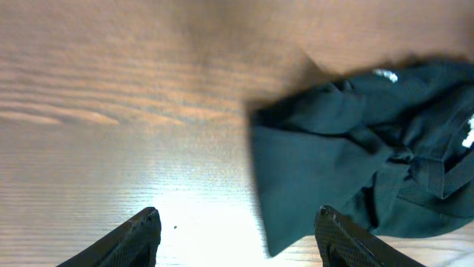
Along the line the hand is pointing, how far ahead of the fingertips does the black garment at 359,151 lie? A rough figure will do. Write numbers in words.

nineteen centimetres

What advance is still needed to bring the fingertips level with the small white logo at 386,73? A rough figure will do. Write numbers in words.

twenty-four centimetres

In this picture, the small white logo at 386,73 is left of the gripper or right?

right

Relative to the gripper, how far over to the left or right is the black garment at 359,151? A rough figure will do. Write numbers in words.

right by fifteen centimetres

